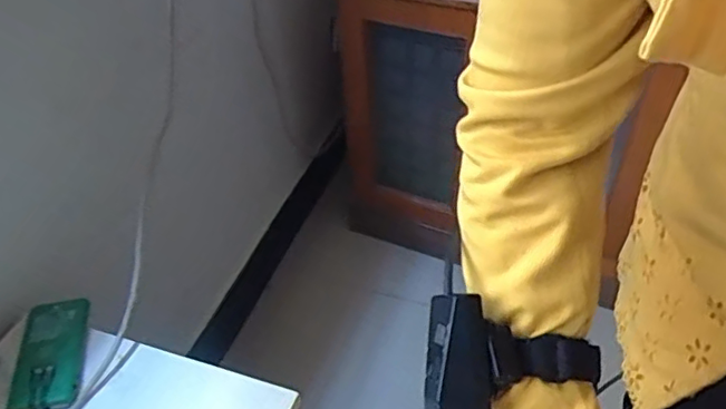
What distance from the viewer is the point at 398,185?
4.542 ft

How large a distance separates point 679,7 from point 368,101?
1096 millimetres

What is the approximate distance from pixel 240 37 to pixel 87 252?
0.402 m

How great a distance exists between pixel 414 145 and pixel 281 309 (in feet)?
1.487

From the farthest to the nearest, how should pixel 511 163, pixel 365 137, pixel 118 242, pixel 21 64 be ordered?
1. pixel 365 137
2. pixel 118 242
3. pixel 21 64
4. pixel 511 163

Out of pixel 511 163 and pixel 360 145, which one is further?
pixel 360 145

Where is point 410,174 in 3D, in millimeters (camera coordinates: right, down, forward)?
(103, -64, 1347)

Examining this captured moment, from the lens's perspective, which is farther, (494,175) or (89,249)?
(89,249)

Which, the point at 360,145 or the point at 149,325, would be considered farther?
the point at 360,145

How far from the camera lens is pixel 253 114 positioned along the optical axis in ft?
3.676

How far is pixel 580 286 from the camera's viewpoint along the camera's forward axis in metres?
0.359

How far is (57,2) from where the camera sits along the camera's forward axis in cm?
69.7

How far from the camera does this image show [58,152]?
76.2 centimetres

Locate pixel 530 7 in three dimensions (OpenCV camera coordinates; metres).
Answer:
(0.081, -0.096, 0.306)

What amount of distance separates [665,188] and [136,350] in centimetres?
55.0

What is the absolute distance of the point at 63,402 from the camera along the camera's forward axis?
0.628 m

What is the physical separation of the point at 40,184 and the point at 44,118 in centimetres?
8.6

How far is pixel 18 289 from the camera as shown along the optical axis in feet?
2.484

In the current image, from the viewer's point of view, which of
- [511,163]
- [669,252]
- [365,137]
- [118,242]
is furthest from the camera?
[365,137]

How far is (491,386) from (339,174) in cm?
121.4

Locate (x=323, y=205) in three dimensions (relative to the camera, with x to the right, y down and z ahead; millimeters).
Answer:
(-94, 3, 1504)

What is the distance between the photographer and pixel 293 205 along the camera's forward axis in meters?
1.485

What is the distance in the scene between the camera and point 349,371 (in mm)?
1250
